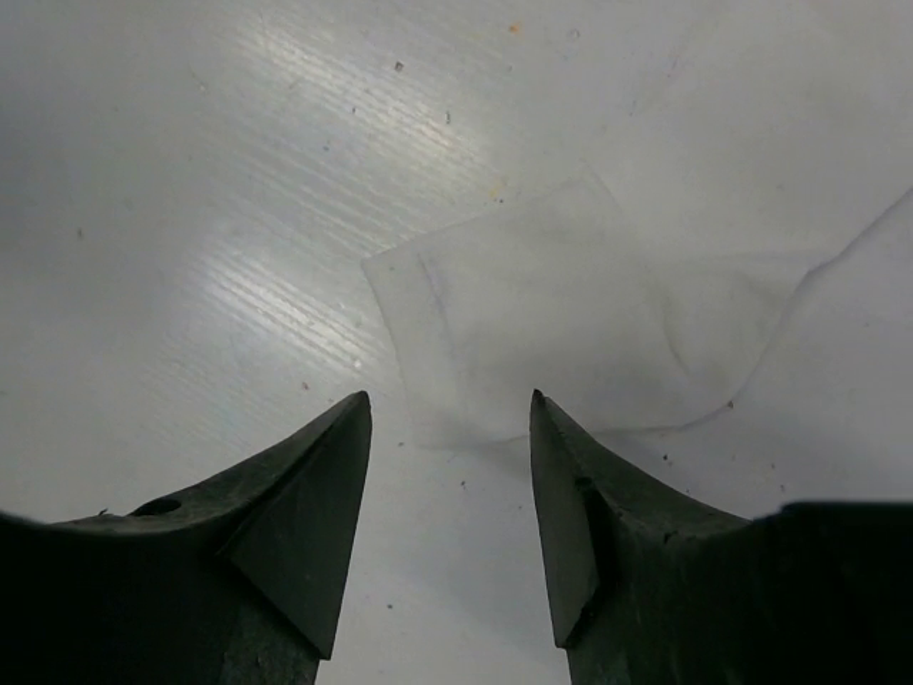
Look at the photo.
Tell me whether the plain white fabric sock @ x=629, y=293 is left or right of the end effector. Right.
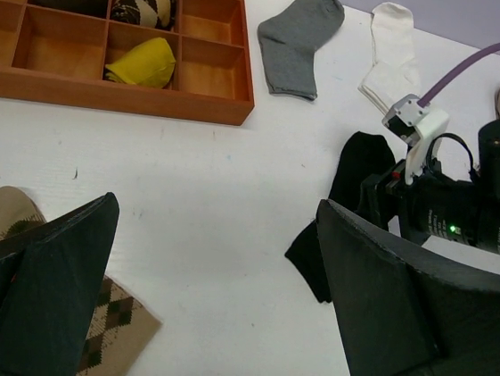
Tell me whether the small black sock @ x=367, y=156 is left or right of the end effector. Right.
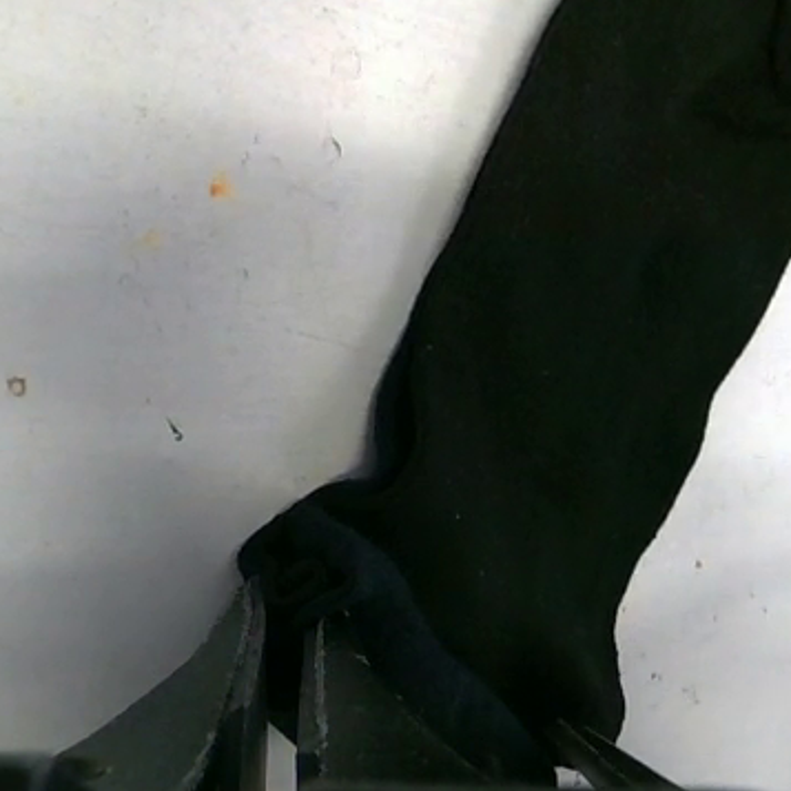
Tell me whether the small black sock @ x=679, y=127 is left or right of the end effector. Right.
